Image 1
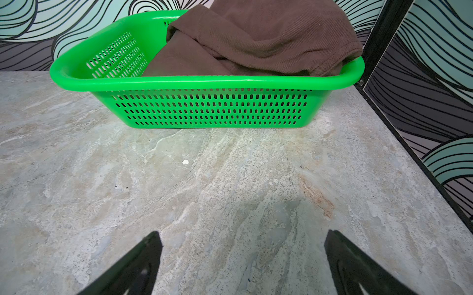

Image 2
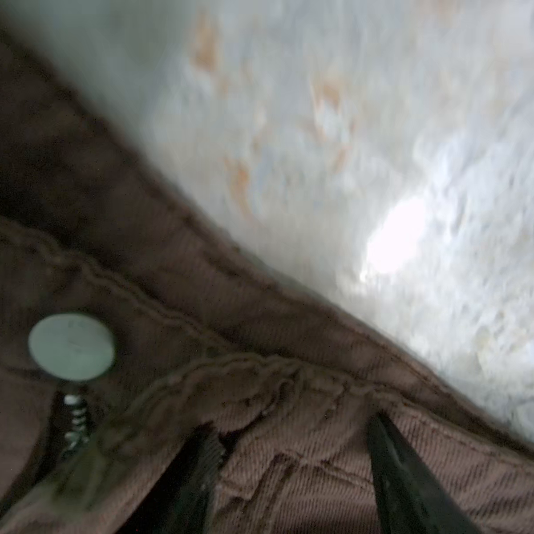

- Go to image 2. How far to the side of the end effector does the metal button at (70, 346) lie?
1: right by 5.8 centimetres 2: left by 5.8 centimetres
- 2
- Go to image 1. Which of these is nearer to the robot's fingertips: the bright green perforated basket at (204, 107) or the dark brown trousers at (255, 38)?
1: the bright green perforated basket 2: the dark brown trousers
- 1
